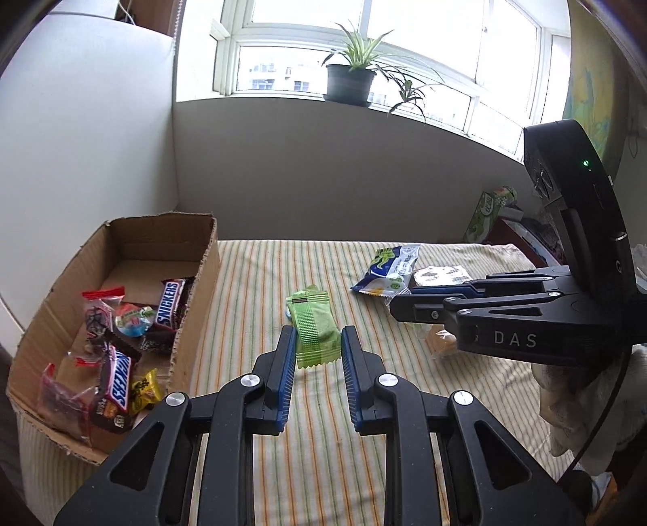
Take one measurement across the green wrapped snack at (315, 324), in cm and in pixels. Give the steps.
Actual size ≈ 2.0 cm
Opposite edges: (296, 328), (335, 322)
Size in the image = sqrt((335 - 296)^2 + (328 - 322)^2) = 39 px
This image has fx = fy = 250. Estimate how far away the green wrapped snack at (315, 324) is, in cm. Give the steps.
Distance from the camera = focal length * actual size / size in the image = 250 * 2.0 / 39 = 12.8 cm
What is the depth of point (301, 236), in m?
0.830
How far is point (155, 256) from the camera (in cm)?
26.9
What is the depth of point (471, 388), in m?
0.192
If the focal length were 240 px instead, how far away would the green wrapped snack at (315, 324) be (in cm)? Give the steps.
Distance from the camera = focal length * actual size / size in the image = 240 * 2.0 / 39 = 12.3 cm
